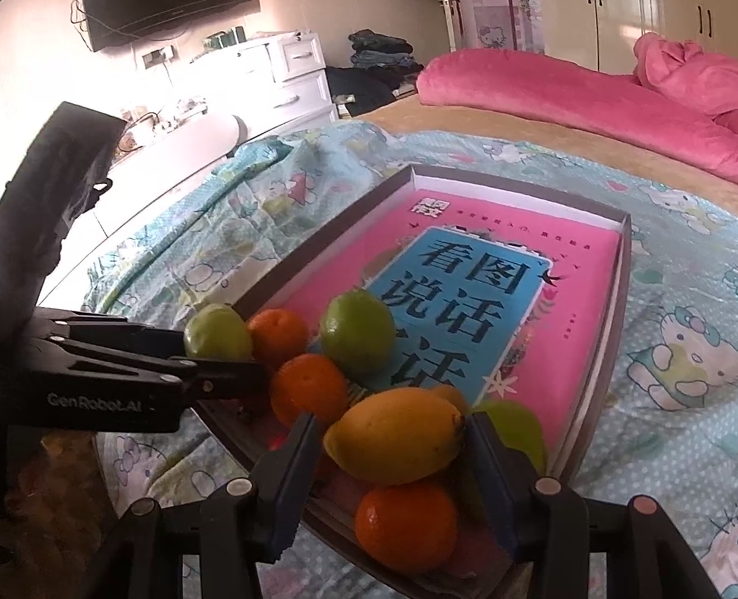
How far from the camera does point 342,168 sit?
0.442 meters

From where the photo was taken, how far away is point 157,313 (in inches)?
11.54

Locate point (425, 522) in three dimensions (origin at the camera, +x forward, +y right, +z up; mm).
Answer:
(104, 20, -81)

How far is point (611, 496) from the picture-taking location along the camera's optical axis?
11.7cm

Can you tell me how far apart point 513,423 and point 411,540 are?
0.063 m

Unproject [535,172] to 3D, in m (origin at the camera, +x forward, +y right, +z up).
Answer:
(0.363, 0.198, 0.160)

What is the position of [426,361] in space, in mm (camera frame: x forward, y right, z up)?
(200, 34, -37)

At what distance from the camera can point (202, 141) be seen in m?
1.040

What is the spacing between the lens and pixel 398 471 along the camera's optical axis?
0.109 meters

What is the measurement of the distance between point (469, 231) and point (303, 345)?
174mm

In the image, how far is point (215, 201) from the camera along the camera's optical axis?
19.16 inches

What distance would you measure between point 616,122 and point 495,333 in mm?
596

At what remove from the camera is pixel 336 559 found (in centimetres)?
13.1

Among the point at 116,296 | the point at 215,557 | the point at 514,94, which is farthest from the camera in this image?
the point at 514,94

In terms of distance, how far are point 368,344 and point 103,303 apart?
375 mm

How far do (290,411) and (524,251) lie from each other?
0.696ft

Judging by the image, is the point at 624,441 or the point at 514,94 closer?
the point at 624,441

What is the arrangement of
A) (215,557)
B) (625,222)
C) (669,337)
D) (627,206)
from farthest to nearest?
(627,206) > (625,222) > (669,337) > (215,557)

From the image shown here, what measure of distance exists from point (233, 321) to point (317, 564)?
136mm

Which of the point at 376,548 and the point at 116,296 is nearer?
the point at 376,548

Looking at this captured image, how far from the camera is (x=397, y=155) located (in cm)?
46.1

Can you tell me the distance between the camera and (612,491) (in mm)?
119

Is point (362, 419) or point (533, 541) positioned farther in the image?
point (362, 419)
